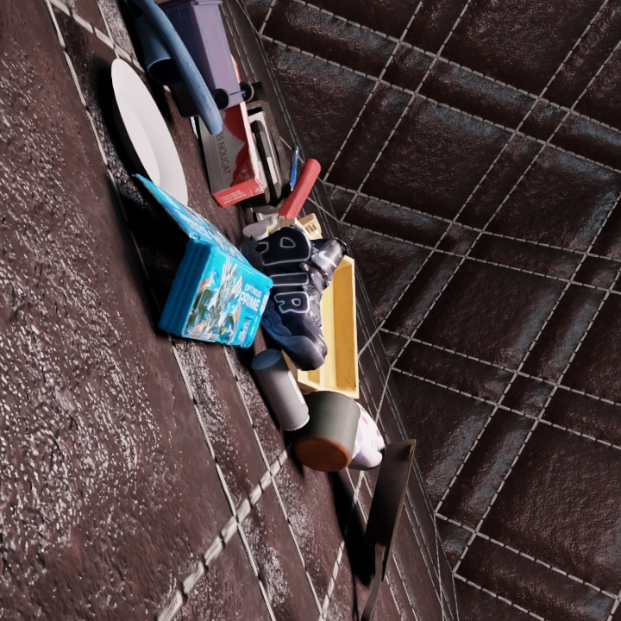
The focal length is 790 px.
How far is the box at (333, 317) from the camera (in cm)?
126.6
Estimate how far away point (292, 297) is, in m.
1.00
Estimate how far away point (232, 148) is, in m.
1.20
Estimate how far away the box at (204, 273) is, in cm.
83.4
